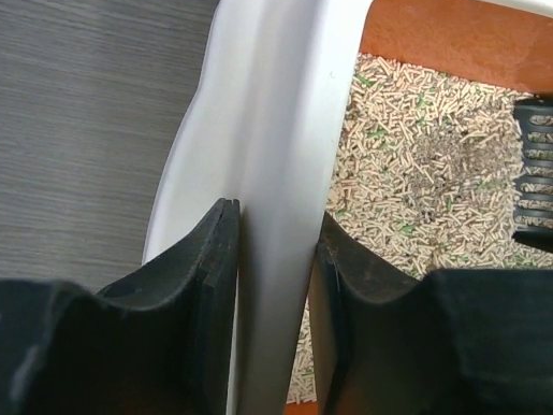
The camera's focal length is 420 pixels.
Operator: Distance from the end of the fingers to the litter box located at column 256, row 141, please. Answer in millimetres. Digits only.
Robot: 28
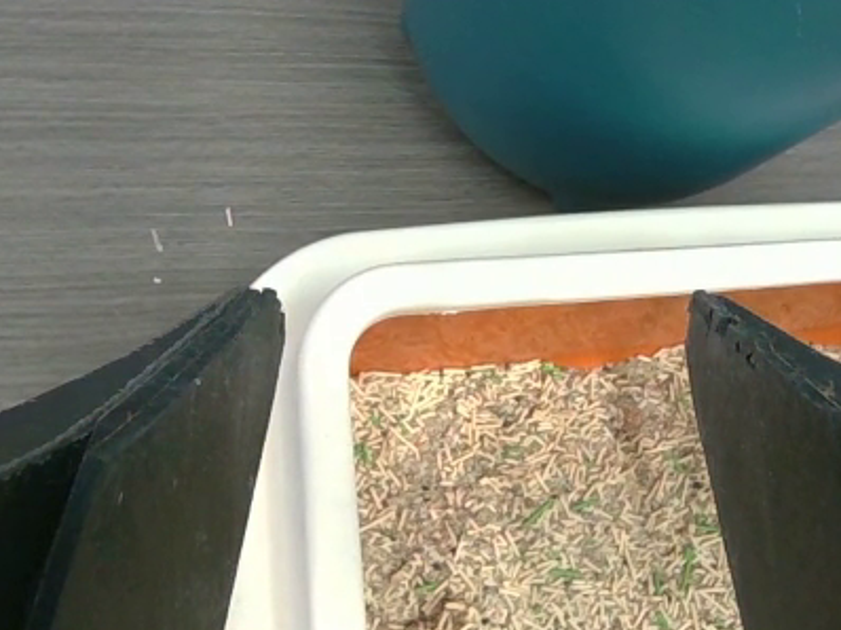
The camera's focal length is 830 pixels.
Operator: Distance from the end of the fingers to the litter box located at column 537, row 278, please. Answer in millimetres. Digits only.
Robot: 70
